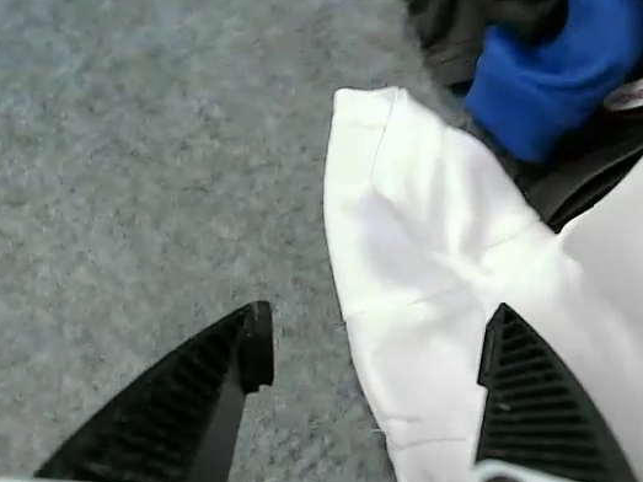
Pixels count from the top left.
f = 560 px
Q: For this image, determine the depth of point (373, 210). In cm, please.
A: 18.0 cm.
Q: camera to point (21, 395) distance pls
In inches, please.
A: 7.1 in.
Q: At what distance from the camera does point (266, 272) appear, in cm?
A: 18.8 cm.
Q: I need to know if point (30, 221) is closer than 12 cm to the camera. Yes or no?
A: No.
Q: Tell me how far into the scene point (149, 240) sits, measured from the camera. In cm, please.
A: 19.2 cm.
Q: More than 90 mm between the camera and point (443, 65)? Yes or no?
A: Yes.
